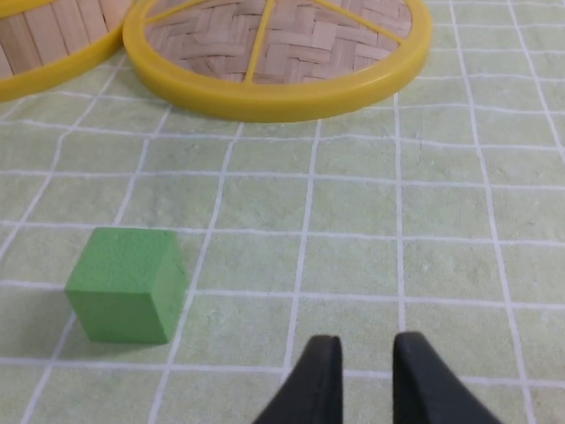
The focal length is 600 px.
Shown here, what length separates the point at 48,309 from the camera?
0.915 ft

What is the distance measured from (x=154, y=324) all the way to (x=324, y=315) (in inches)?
2.83

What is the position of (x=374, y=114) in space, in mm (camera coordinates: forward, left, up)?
(372, -57, 61)

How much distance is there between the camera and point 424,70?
1.335 ft

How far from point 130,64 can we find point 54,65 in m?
0.048

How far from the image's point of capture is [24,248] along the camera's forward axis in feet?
1.008

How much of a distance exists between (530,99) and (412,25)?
0.096 meters

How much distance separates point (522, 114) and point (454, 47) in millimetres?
90

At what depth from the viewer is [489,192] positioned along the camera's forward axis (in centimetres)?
31.4

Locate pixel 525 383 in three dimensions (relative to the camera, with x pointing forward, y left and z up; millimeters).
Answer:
(231, -97, -69)

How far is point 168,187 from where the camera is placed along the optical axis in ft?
1.096

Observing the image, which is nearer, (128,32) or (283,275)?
(283,275)

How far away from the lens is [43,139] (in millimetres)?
372

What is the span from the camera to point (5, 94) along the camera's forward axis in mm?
407

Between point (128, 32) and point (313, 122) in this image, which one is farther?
point (128, 32)

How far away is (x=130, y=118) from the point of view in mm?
384

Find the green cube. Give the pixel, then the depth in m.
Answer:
[126, 284], 0.240 m

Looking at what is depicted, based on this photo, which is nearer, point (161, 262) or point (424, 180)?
point (161, 262)
